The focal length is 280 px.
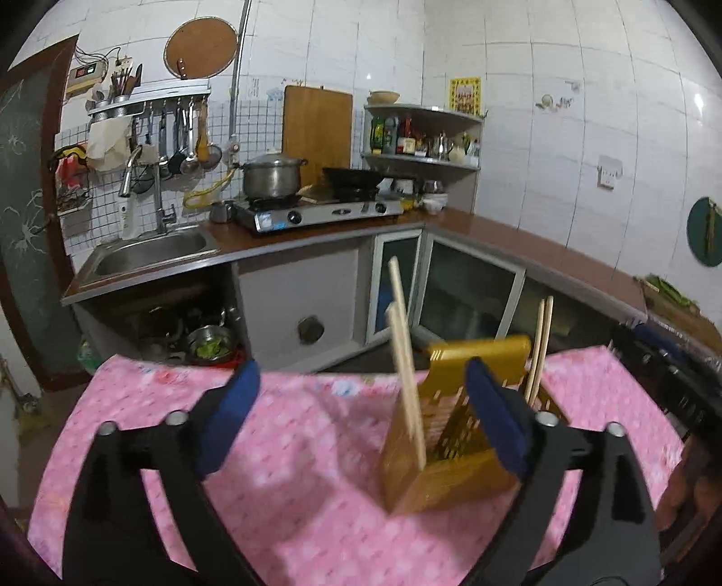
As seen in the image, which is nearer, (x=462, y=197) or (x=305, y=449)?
(x=305, y=449)

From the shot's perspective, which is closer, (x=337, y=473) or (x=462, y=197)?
(x=337, y=473)

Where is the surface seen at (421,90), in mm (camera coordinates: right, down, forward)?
(457, -1481, 1683)

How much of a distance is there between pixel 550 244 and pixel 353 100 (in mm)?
1406

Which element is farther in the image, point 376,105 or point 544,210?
point 376,105

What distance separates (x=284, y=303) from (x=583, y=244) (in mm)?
1557

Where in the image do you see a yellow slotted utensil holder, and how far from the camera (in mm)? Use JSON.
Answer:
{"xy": [451, 473], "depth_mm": 163}

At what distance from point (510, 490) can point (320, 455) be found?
0.229 metres

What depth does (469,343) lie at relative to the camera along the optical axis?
8.73 inches

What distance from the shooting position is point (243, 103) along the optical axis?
106.1cm

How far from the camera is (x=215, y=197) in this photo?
46.07 inches

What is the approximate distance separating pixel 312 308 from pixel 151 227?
2.853 feet

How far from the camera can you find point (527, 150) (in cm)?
126.6

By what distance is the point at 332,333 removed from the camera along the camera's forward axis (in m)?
1.344

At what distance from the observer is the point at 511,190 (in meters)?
1.438

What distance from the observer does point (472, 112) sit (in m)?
1.454

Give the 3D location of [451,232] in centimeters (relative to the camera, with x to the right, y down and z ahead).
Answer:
(41.2, -25.2, 121.4)

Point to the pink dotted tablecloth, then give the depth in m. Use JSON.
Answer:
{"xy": [293, 496], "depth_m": 0.222}

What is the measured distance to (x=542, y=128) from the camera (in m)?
1.145
